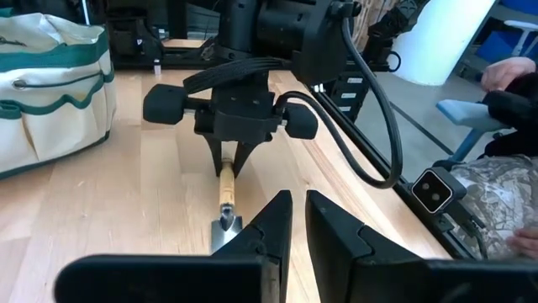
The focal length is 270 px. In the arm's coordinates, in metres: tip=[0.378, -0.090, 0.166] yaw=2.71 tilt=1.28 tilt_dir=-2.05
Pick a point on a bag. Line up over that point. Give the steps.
Bag: pixel (56, 71)
Going straight down, the gripper lands: below the image
Error right in the image ~ -0.214 m
Error up in the image ~ 0.177 m
Image right, in the arm's axes = (cos(yaw), sin(yaw)) = (cos(2.71), sin(2.71)) = (-0.908, 0.418)
Image up, in the arm's axes = (-sin(yaw), cos(yaw)) = (-0.418, -0.908)
Move = error right * image right + error up * image up = -0.214 * (-0.908, 0.418) + 0.177 * (-0.418, -0.908) = (0.120, -0.250) m
New position = tip + move = (0.378, -0.090) + (0.120, -0.250) = (0.498, -0.340) m
Distance to move = sqrt(0.120**2 + (-0.250)**2) = 0.277 m
Lined up to begin with (within 0.02 m)? 0.277 >= 0.02, so no
